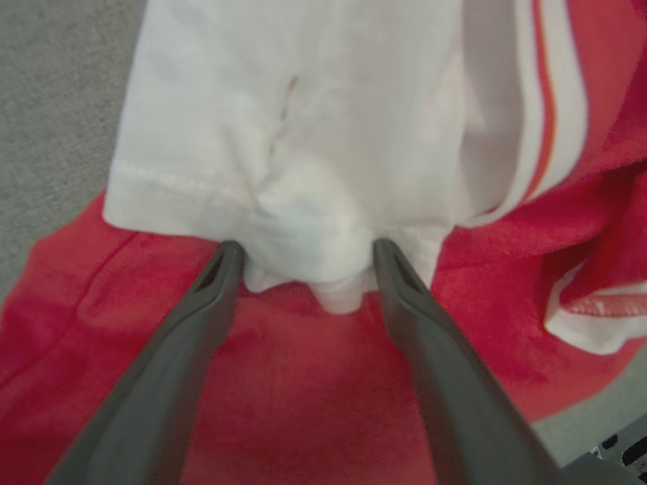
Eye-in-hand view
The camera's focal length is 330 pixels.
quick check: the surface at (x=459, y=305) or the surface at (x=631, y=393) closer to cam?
surface at (x=459, y=305)

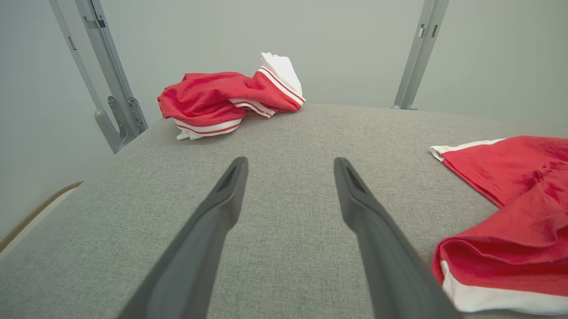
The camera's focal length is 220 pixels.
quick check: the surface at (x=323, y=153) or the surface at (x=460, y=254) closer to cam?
surface at (x=460, y=254)

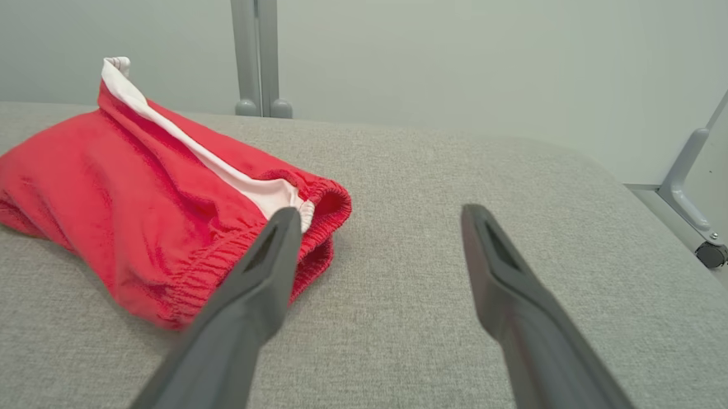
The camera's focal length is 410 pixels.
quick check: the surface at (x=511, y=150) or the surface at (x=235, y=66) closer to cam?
surface at (x=511, y=150)

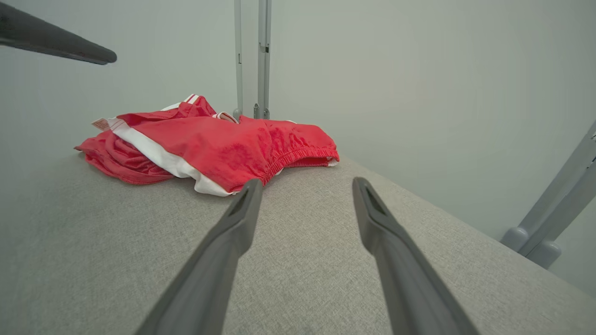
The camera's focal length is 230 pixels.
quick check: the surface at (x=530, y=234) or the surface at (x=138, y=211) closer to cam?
surface at (x=138, y=211)

